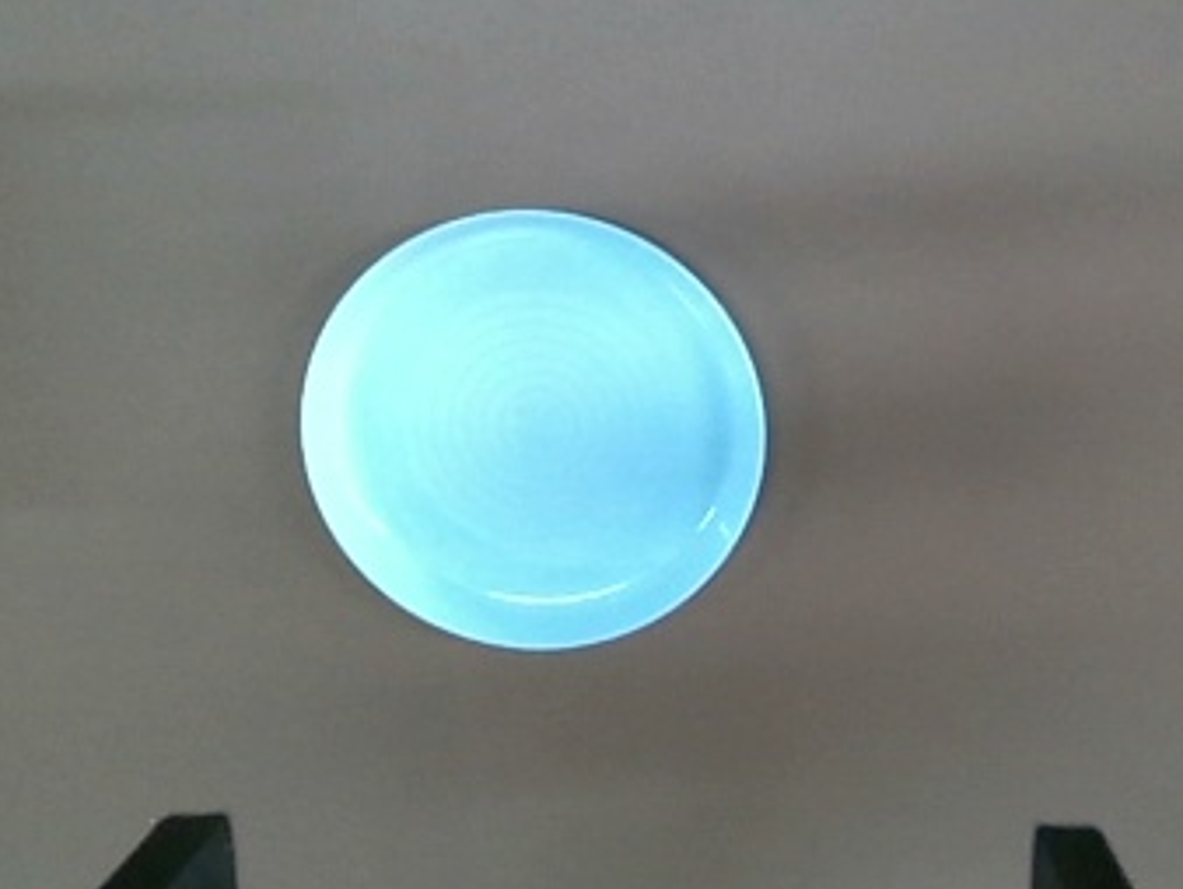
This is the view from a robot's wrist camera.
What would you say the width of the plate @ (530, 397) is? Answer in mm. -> roughly 188 millimetres
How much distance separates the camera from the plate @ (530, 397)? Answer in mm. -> roughly 554 millimetres
